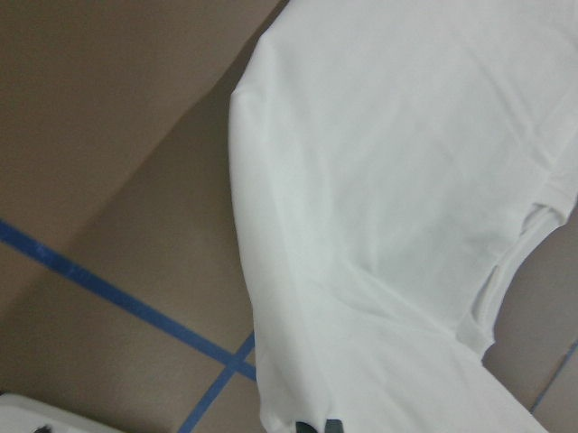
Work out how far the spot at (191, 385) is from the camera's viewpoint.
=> Close to 31.0 cm.
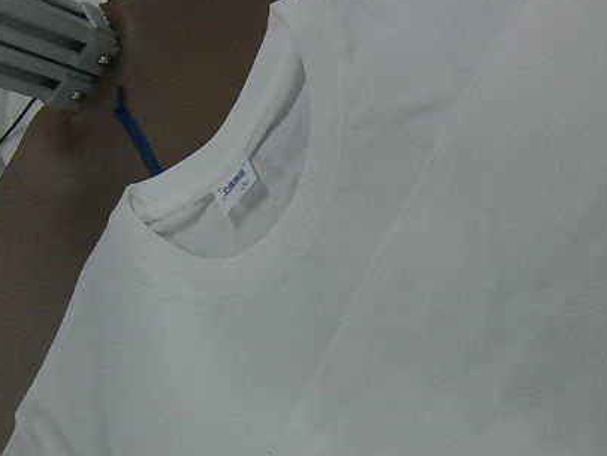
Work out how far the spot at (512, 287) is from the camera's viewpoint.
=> Close to 30.0 cm.
